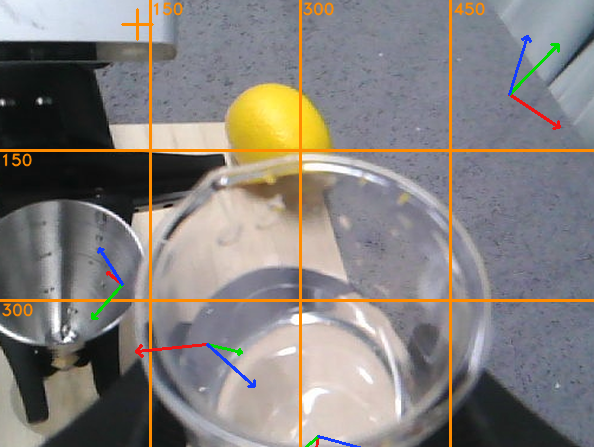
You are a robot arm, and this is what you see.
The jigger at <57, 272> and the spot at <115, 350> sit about 3.1 centimetres from each other.
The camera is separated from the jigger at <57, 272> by 18.6 centimetres.
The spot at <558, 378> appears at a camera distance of 43.1 centimetres.
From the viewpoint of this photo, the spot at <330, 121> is 49.8 centimetres away.
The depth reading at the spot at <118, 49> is 17.6 centimetres.
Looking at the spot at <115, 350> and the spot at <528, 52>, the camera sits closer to the spot at <115, 350>.
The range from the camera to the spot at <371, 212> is 10.7 centimetres.
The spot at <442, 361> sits 9.9 centimetres from the camera.
